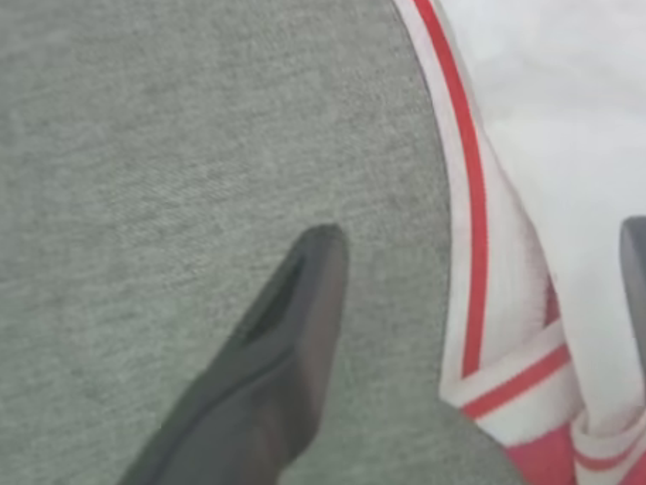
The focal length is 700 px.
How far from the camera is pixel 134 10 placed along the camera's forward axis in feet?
0.60

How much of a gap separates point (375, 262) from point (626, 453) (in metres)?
0.07

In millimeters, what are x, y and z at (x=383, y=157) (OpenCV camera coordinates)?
(14, -20, 162)

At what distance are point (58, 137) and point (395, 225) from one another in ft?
0.26

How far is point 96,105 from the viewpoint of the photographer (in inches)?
6.92

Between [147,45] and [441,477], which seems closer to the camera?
[441,477]

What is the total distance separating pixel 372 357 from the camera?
0.15 meters

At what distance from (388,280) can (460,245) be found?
18 mm

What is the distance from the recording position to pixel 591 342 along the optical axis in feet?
0.44

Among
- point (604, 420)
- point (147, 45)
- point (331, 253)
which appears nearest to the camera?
point (331, 253)

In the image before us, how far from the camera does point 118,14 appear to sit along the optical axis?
0.18 m

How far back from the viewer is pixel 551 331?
0.14 metres

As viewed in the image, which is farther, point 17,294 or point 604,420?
point 17,294

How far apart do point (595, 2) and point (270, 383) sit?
0.369ft

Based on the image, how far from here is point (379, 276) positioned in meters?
0.16

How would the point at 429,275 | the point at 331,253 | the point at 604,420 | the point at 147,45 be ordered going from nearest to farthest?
the point at 331,253 → the point at 604,420 → the point at 429,275 → the point at 147,45

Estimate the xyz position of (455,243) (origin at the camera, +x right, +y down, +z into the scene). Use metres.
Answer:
(0.029, 0.000, 0.151)

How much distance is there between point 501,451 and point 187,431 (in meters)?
0.09

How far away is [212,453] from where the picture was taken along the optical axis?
2.99 inches

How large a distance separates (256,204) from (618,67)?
8.6cm

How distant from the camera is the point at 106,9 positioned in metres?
0.18

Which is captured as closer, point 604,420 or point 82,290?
point 604,420

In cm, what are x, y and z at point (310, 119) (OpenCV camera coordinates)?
(-0.3, -2.9, 16.7)
